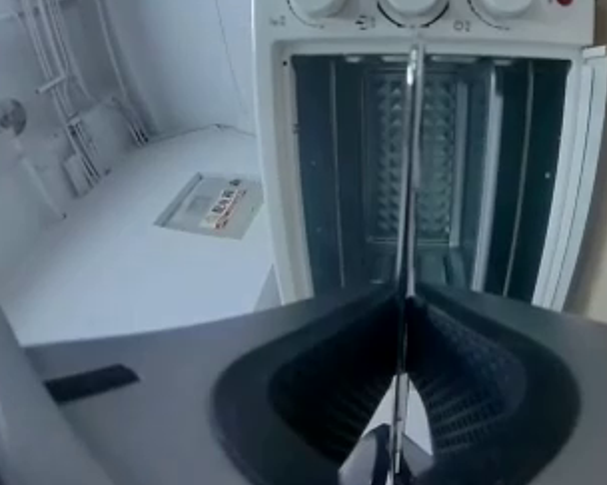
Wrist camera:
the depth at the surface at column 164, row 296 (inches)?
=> Depth: 55.9 inches.
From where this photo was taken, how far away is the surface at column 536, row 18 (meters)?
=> It's about 0.116 meters away.
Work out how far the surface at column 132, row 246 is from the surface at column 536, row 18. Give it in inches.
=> The distance is about 74.5 inches.
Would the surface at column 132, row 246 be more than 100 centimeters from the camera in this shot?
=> Yes
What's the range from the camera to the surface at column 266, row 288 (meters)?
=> 1.367 meters, roughly.
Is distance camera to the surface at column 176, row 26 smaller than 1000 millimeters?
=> No
